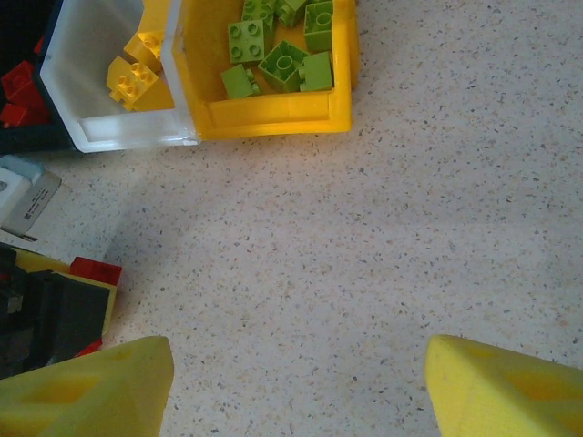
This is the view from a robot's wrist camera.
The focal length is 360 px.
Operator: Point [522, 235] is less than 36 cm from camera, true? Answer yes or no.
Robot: Yes.
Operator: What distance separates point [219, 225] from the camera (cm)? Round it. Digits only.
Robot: 29
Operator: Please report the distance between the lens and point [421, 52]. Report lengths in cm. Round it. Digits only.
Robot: 28
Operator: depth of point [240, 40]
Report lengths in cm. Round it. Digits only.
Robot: 30
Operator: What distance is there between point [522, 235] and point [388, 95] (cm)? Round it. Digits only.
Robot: 14
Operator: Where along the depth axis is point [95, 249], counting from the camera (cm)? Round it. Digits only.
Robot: 31
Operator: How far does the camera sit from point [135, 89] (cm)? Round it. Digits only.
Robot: 30
